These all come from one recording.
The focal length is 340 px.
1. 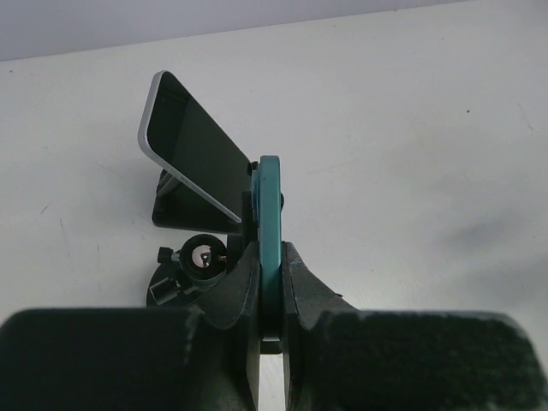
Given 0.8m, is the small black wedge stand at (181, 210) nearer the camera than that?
yes
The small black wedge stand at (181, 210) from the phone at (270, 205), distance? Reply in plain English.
roughly 0.270m
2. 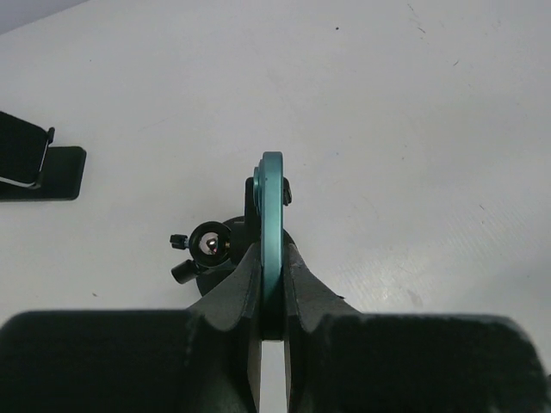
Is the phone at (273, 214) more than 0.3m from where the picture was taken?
no
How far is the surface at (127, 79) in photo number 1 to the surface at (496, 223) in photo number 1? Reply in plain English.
My estimate is 0.528m.
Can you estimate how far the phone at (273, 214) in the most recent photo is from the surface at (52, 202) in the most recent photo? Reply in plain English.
Approximately 0.391m.
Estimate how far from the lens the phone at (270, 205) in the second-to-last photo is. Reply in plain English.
Maybe 0.120m.
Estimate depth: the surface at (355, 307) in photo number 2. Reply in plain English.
Looks like 0.345m.
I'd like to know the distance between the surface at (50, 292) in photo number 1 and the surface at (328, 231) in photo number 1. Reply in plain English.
It comes to 0.296m.
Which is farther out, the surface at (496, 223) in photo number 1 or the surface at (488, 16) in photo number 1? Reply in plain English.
Farther: the surface at (488, 16) in photo number 1
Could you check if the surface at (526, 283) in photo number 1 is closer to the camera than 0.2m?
no
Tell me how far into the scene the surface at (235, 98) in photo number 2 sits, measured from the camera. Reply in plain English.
I'd say 0.432m.
